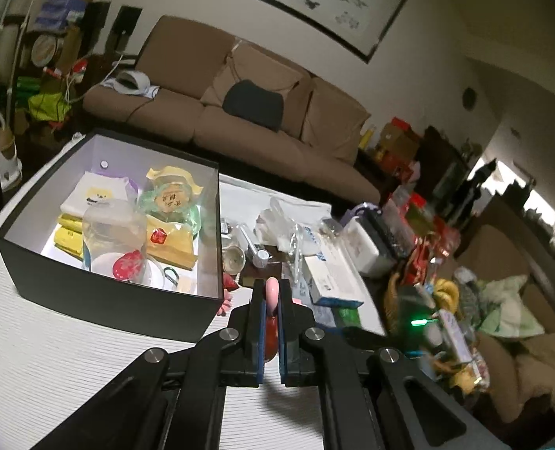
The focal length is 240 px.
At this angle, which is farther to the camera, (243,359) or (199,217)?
(199,217)

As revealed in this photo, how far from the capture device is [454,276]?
3.525ft

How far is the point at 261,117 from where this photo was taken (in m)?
1.365

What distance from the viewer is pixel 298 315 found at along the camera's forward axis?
85 mm

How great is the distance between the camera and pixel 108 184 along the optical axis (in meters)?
0.355

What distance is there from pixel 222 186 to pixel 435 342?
0.662 metres

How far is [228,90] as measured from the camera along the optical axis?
1.279 m

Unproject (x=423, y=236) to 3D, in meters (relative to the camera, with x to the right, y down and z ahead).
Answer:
(0.385, 0.031, 0.556)

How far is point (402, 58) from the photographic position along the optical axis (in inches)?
64.99

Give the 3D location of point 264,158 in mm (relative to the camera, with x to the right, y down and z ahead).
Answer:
(-63, -326, 1147)

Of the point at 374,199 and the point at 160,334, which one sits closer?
the point at 160,334

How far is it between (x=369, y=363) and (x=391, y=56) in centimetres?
244.0

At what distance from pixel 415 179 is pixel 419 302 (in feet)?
8.162

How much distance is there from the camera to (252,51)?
1228 millimetres

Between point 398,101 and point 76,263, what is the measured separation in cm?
256.3

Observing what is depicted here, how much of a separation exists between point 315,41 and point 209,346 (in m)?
2.029

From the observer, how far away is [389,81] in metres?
1.782

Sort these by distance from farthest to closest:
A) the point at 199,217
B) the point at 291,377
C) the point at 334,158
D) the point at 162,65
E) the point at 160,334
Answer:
1. the point at 334,158
2. the point at 162,65
3. the point at 199,217
4. the point at 160,334
5. the point at 291,377

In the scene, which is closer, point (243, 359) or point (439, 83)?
point (243, 359)

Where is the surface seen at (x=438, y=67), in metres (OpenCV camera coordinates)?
(1.751, -1.689, 1.737)

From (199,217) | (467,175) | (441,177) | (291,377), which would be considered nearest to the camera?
(291,377)

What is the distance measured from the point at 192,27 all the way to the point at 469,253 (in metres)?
2.452

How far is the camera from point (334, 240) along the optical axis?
2.126 feet
